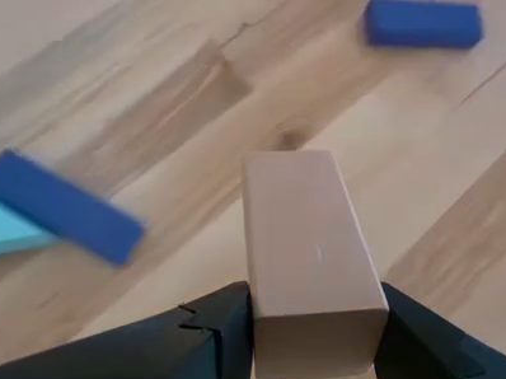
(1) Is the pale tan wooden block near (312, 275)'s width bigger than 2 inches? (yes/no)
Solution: no
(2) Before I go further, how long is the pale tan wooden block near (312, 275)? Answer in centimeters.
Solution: about 6.7 centimeters
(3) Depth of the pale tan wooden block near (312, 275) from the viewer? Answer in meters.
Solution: about 0.095 meters
